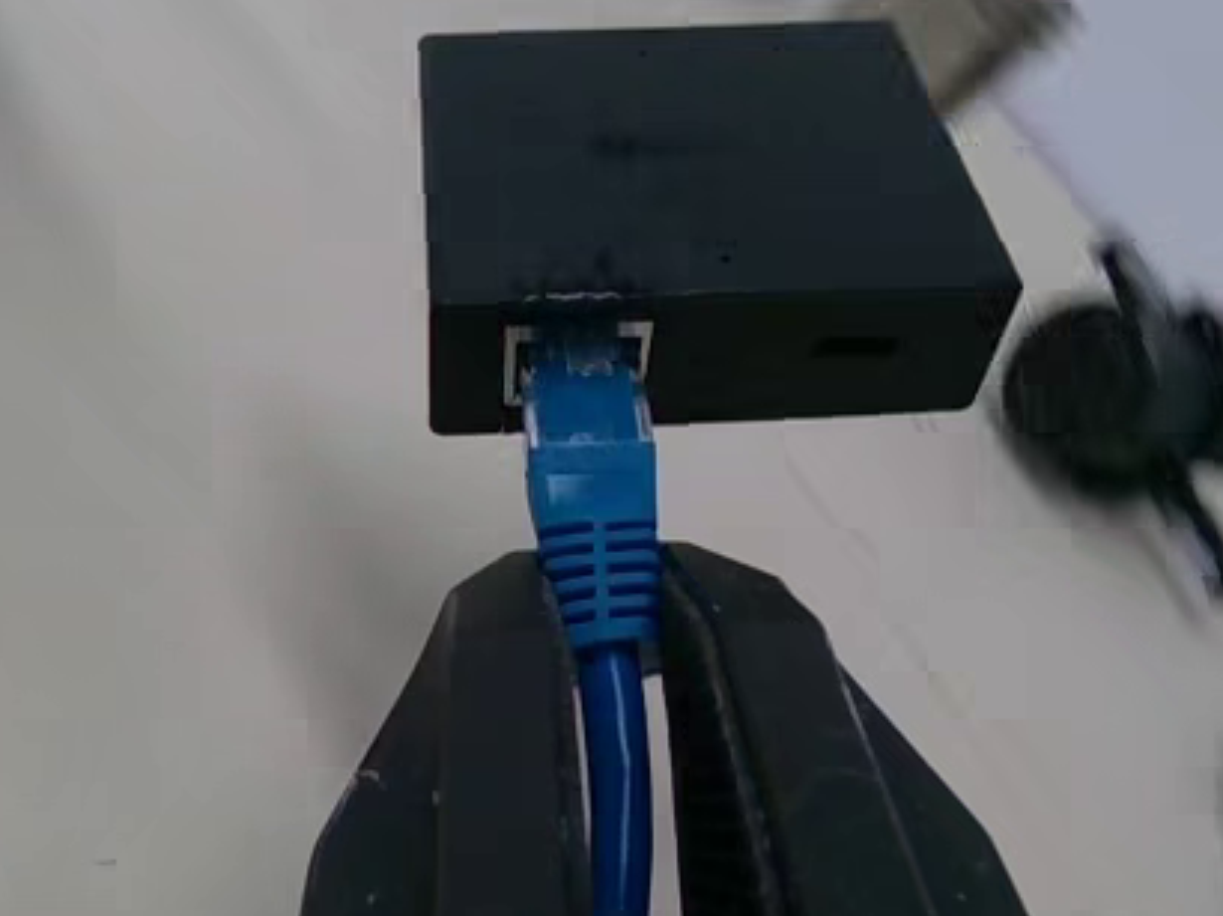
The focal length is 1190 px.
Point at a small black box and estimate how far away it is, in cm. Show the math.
Location: (747, 195)
Endpoints: (427, 235), (984, 215)
Size in the image = sqrt((984 - 427)^2 + (235 - 215)^2) = 557 px
Actual size ≈ 5.5 cm
Distance from the camera = focal length * actual size / size in the image = 1190 * 5.5 / 557 = 11.8 cm
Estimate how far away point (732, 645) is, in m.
0.08
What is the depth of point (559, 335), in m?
0.11
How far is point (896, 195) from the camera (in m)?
0.12
